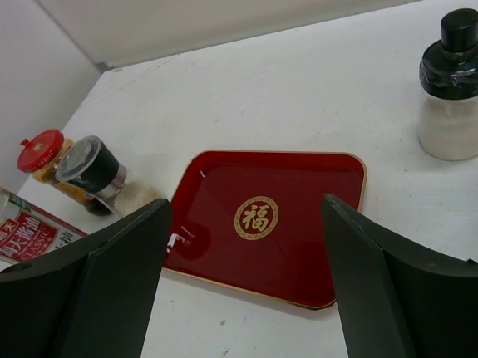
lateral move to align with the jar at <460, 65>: Right: 16.4 cm.
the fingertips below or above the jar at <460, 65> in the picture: Below.
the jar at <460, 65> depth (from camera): 25.0 cm.
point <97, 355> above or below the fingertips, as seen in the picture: Below.
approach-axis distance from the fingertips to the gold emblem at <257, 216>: 11.4 cm.
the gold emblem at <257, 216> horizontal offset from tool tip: Right: 0.8 cm.
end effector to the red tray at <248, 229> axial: 10.0 cm.
